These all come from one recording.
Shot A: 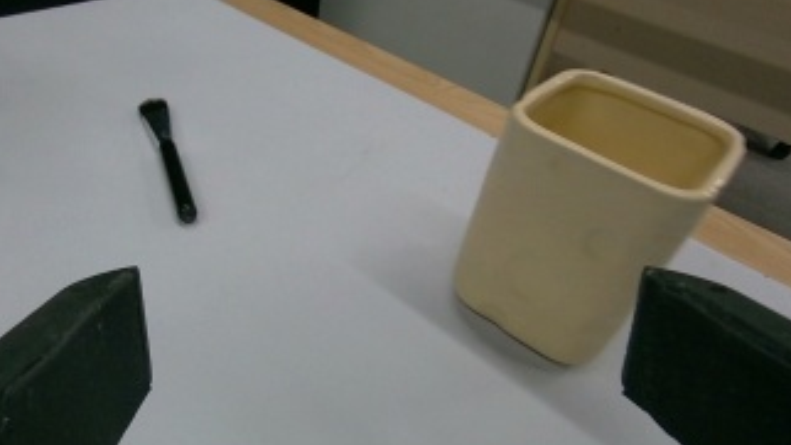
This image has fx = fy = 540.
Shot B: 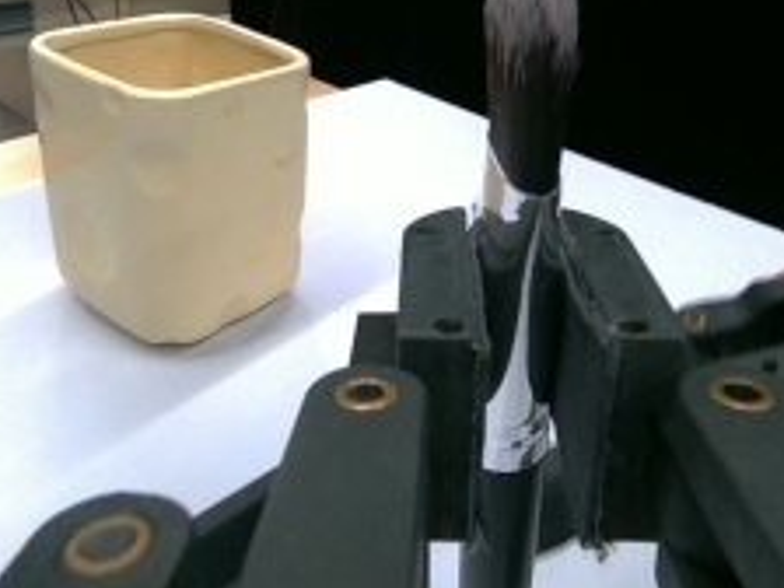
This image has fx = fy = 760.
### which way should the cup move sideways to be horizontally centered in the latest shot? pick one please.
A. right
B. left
A

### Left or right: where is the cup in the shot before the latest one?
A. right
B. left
A

